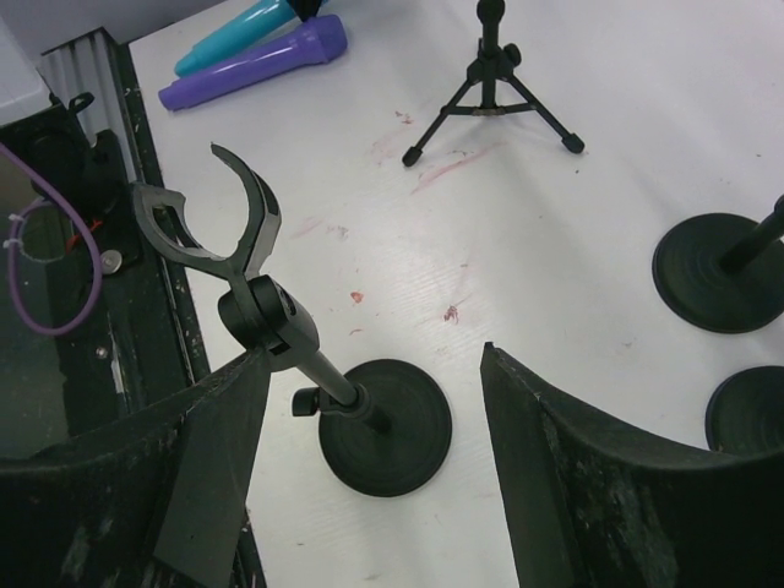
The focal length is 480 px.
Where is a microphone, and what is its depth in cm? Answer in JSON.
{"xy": [320, 42], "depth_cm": 53.7}
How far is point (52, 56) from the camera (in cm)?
66.3
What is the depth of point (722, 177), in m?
0.454
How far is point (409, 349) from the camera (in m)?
0.441
